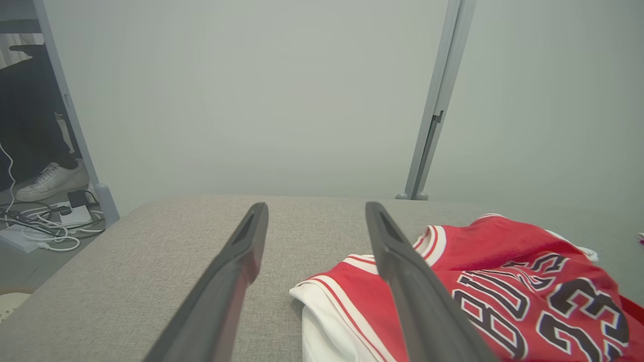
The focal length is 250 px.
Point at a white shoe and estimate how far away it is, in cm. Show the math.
Location: (50, 178)
Opposite edges: (46, 167), (54, 195)
Apparent size = √((54 − 46)² + (195 − 167)²) = 29 px
True size ≈ 14.0 cm
Distance = focal length × true size ÷ apparent size = 250 × 14.0 ÷ 29 = 120.7 cm
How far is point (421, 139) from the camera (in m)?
0.731
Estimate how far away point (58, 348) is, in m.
0.208
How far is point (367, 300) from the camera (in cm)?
23.8
